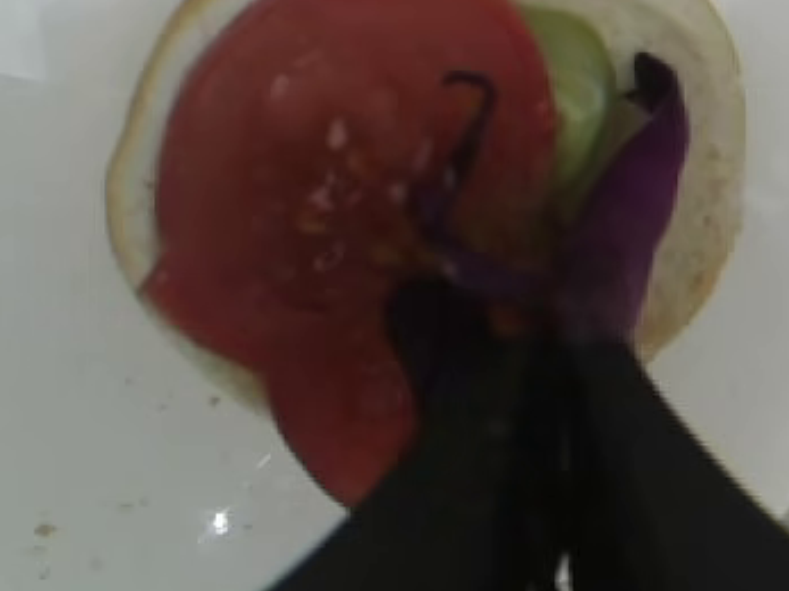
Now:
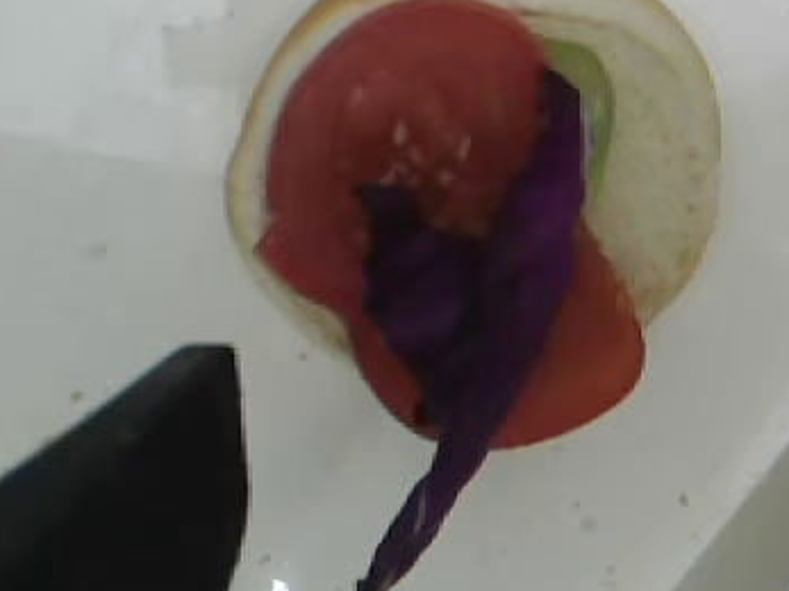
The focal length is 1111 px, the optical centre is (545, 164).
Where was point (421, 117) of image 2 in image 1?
[366, 114]
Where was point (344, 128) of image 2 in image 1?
[262, 128]
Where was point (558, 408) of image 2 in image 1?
hidden
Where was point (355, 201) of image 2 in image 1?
[276, 224]
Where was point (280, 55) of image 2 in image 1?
[175, 28]
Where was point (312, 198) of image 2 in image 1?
[221, 220]
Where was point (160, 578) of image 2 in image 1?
on the gripper
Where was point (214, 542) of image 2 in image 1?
on the gripper
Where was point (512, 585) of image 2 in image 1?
out of view
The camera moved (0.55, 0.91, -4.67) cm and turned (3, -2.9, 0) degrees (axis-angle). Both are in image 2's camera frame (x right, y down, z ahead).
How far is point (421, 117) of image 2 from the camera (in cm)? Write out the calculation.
Same point in image 1: (366, 114)
Lens distortion: small
With the camera's turn undone = (366, 114) rotated by (-3, 2.9, 0) degrees = (423, 172)
Disparity in y = 172 - 117 = 55 px
Pixels from centre = 172 - 164 = 8 px
Depth = (focal length × move down - pixels from centre × move ahead) / disparity = (1111 × 0.91 - 8 × (-4.67)) / 55 = (1011.01 - (-37.36)) / 55 = 1048.37 / 55 = 19.1 cm
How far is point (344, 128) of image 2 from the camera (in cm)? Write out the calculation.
Same point in image 1: (262, 128)
Lens distortion: small
With the camera's turn undone = (262, 128) rotated by (-3, 2.9, 0) degrees = (321, 186)
Disparity in y = 186 - 128 = 58 px
Pixels from centre = 186 - 164 = 22 px
Depth = (focal length × move down - pixels from centre × move ahead) / disparity = (1111 × 0.91 - 22 × (-4.67)) / 58 = (1011.01 - (-102.74)) / 58 = 1113.75 / 58 = 19.2 cm
